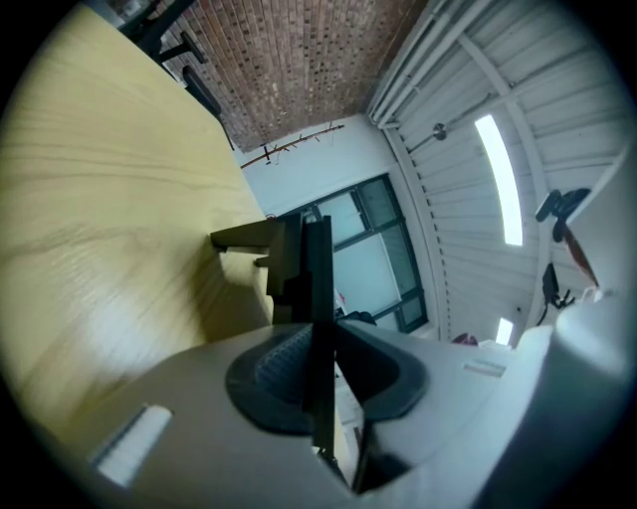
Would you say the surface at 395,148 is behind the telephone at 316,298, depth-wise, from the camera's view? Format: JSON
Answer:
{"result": true}
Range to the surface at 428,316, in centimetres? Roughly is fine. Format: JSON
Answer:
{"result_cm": 288}
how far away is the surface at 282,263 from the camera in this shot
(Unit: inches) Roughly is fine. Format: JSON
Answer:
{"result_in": 4}
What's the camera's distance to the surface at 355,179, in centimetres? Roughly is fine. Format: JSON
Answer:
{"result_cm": 222}
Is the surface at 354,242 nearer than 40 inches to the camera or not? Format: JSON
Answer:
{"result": false}
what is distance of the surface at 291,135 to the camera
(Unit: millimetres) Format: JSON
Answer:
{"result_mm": 2008}
